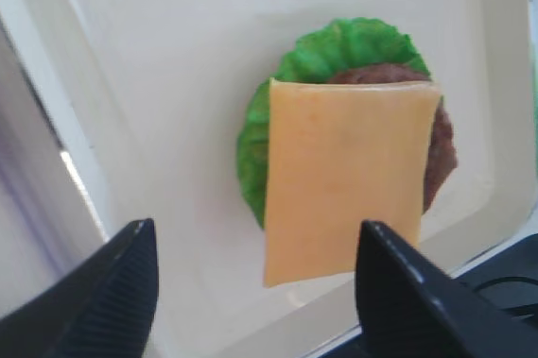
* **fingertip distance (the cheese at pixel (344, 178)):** 83 millimetres
